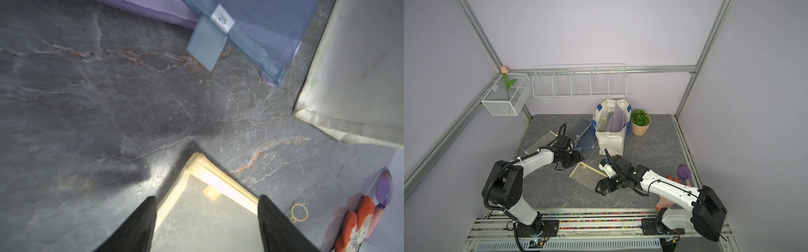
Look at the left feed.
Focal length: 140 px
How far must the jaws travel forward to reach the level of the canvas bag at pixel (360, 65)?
7.9 cm along the approach axis.
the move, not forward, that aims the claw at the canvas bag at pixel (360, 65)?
Move 14.7 cm right and 7.4 cm up.
